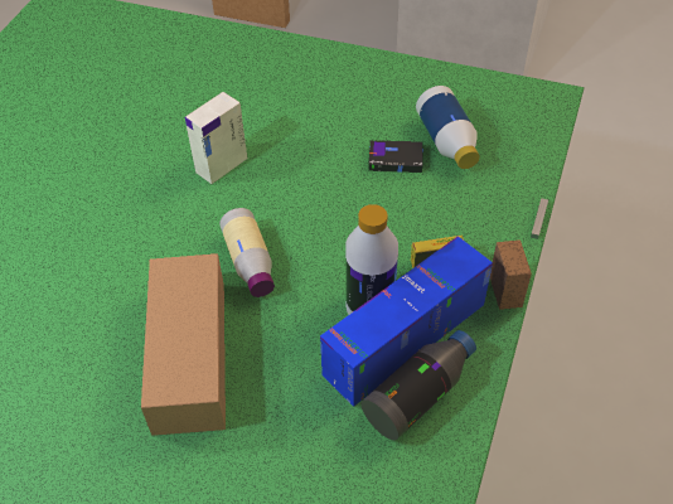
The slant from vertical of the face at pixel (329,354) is 1°.
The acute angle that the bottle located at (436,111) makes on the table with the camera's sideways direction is 73°.
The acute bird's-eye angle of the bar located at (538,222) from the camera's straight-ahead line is 20°.
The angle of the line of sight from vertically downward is 39°.
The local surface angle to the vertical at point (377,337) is 90°.
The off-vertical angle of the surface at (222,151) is 0°.
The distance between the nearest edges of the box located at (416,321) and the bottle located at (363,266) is 0.7 cm.
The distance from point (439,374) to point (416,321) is 6.0 cm.
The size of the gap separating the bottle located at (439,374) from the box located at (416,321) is 0.7 cm.
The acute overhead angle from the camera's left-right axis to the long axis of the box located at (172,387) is 85°.
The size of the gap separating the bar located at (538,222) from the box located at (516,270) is 6.5 cm.
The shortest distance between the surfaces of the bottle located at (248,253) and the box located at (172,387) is 1.8 cm.
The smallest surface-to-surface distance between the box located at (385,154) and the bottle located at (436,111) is 1.2 cm.
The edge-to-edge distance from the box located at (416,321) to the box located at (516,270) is 1.6 cm.
